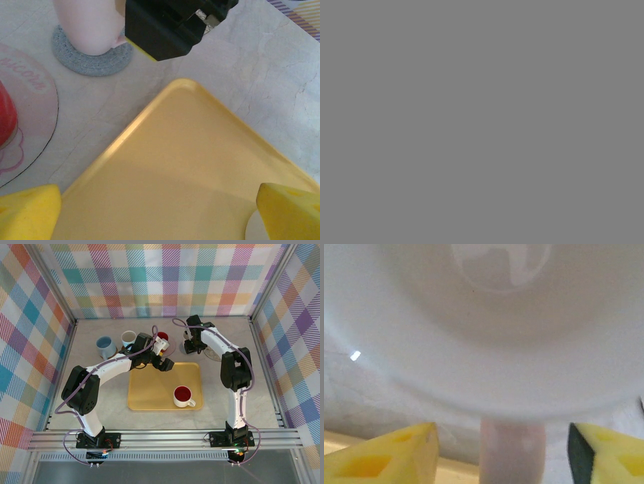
You're looking through the wrist camera. How would you move to aim straight at the pale cup near (499, 252) (cm)?
0.2 left, 4.6 up
Would the pale cup near (499, 252) remain out ahead of the end effector after it moves 4 centimetres forward? Answer yes or no.
Yes
